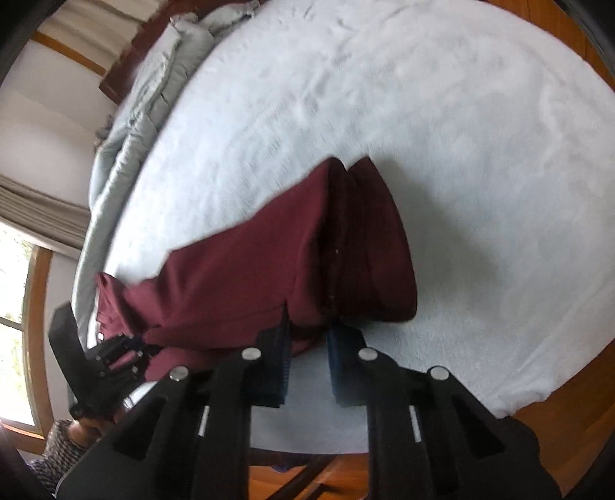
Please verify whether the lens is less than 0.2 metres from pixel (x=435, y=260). Yes
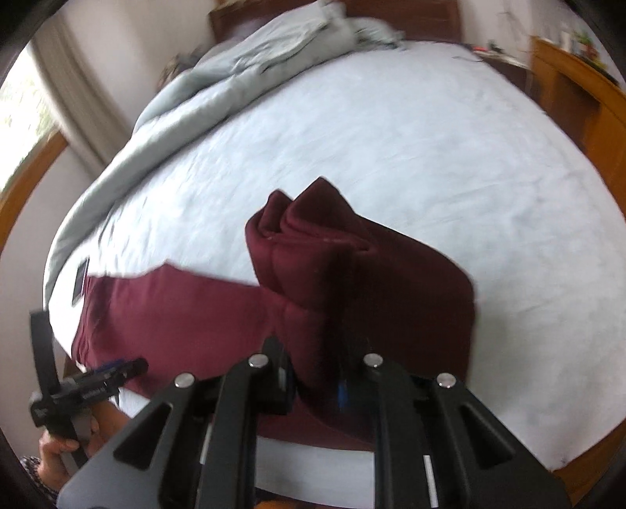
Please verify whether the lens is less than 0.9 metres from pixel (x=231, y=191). Yes
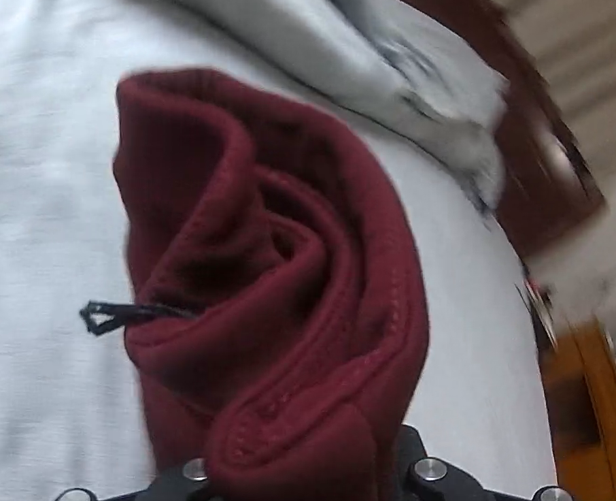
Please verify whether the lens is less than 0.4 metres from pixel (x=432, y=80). No
